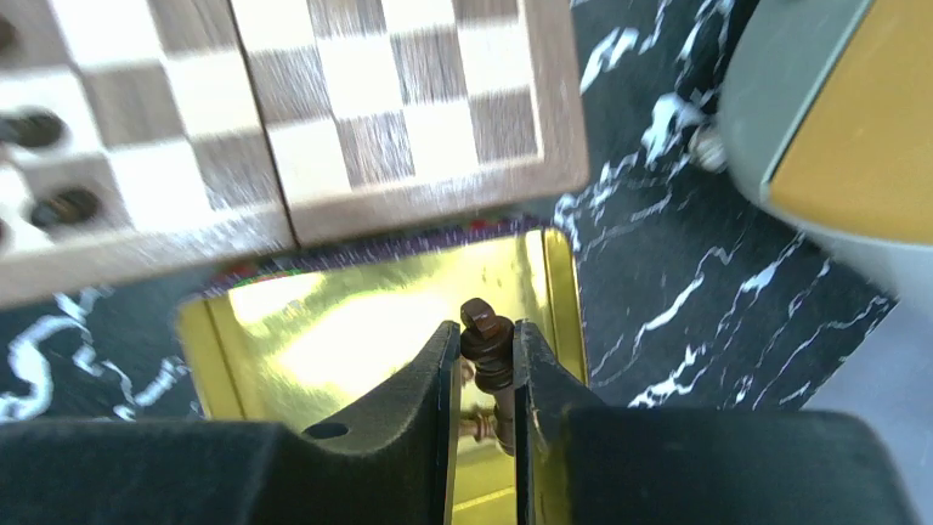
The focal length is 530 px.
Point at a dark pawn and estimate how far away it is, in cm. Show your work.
Location: (69, 207)
Endpoints: (31, 213), (98, 202)
Apparent size = √((98 - 31)² + (213 - 202)²) = 68 px
Real size ≈ 2.4 cm
Depth = focal length · real size / apparent size = 530 · 2.4 / 68 = 18.7 cm
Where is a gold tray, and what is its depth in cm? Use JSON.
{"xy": [294, 343], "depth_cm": 26.4}
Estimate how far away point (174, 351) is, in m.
0.252
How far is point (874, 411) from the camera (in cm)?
38.1
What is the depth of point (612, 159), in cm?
29.5
